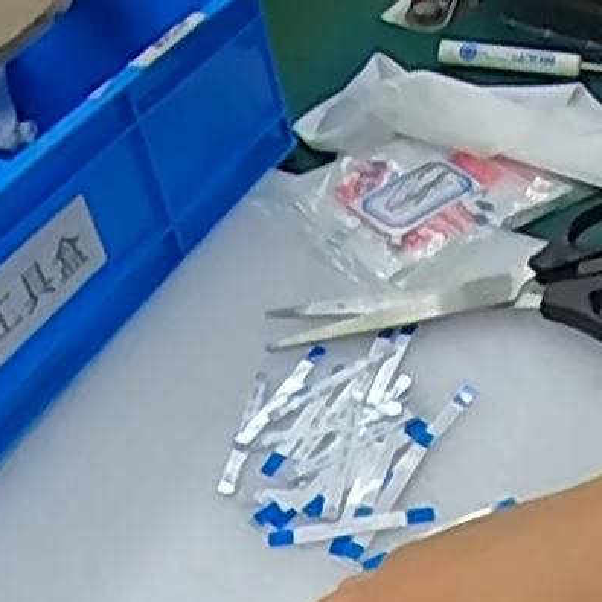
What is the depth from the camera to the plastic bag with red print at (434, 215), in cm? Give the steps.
Opposite edges: (290, 198), (587, 190)
True size parallel to the image plane ≈ 12.2 cm
Apparent size = √((587 - 290)² + (198 - 190)²) = 297 px
Focal length ≈ 1160 px
Distance = focal length × true size / apparent size = 1160 × 12.2 / 297 = 47.6 cm
